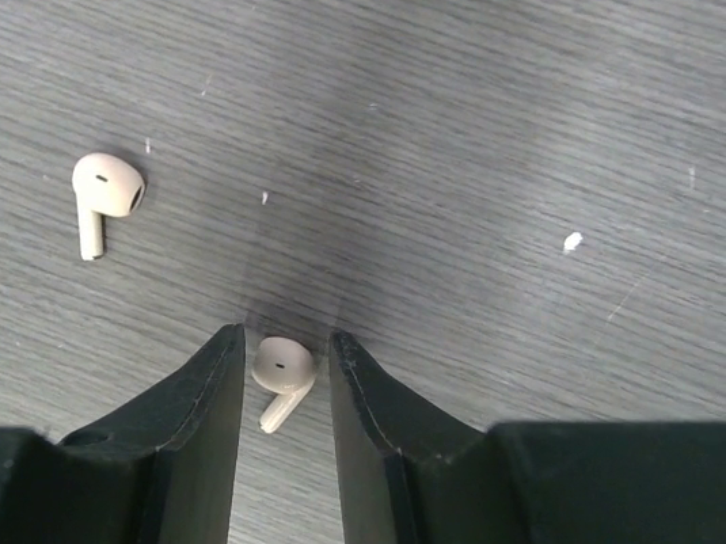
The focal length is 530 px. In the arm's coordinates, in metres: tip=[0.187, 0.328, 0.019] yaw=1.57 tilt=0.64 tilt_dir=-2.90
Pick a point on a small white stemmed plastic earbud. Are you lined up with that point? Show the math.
Small white stemmed plastic earbud: at (284, 371)
Spot straight below the gripper: (283, 346)
Gap right in the picture ~ 0.000 m
Gap up in the picture ~ -0.006 m
Picture right, in the arm's axes = (cos(yaw), sin(yaw)) = (cos(1.57), sin(1.57)) = (0.001, 1.000)
Picture up, in the arm's axes = (-sin(yaw), cos(yaw)) = (-1.000, 0.001)
Move = gap right * picture right + gap up * picture up = 0.000 * (0.001, 1.000) + (-0.006) * (-1.000, 0.001) = (0.006, 0.000) m
Target = tip + move = (0.187, 0.328) + (0.006, 0.000) = (0.193, 0.328) m
Distance to move = sqrt(0.006**2 + 0.000**2) = 0.006 m
Lined up (within 0.02 m)? 0.006 < 0.02, so yes
